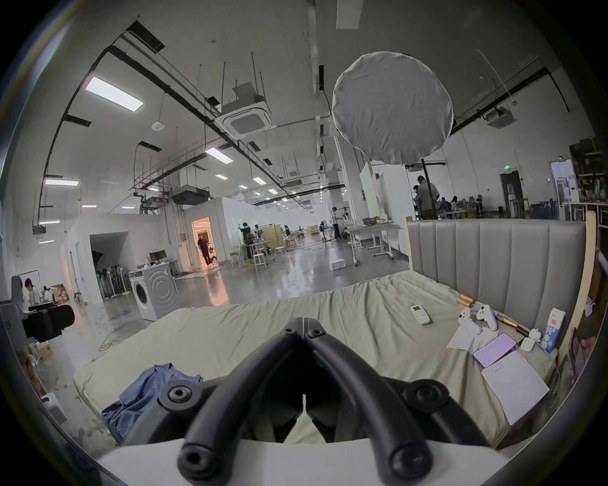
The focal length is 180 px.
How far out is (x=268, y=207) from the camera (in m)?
7.682

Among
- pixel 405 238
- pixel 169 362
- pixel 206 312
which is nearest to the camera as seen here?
pixel 169 362

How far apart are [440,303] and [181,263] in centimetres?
807.0

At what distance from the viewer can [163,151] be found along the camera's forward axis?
4722mm

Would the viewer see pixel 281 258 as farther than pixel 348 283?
Yes

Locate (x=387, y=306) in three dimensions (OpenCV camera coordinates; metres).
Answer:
(0.399, 0.307, 0.775)

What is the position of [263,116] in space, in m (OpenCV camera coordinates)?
(-0.797, -2.474, 2.884)

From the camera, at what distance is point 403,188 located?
258.3 centimetres

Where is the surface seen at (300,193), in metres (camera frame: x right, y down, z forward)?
(-0.138, -2.109, 7.484)

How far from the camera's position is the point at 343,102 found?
95.2 centimetres

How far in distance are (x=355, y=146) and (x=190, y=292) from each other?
4.494m

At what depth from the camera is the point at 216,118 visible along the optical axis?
2.548m

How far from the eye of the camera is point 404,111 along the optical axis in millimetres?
819

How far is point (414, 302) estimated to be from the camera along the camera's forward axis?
0.720 meters

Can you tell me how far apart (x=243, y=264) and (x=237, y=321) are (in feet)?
18.377

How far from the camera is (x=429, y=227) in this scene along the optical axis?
33.56 inches

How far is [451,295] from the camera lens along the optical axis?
2.106ft

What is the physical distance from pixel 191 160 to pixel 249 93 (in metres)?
2.623

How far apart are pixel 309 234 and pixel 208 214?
172.91 inches

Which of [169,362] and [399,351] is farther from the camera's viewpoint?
[169,362]

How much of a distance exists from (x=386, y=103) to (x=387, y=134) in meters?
0.229

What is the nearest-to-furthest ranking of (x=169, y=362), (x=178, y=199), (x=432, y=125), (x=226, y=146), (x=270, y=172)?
(x=169, y=362) < (x=432, y=125) < (x=226, y=146) < (x=178, y=199) < (x=270, y=172)

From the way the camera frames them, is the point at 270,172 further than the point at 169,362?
Yes
